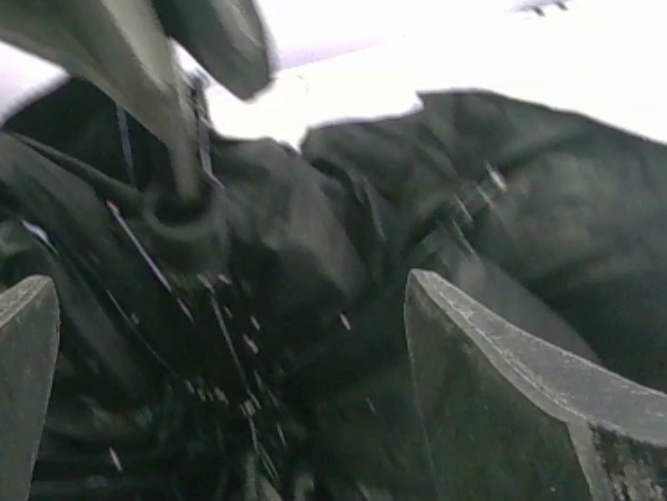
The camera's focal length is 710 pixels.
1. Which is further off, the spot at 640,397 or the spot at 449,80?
spot at 449,80
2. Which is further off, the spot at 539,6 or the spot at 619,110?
spot at 539,6
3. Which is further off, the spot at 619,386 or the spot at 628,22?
spot at 628,22
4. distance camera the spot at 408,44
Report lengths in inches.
31.9
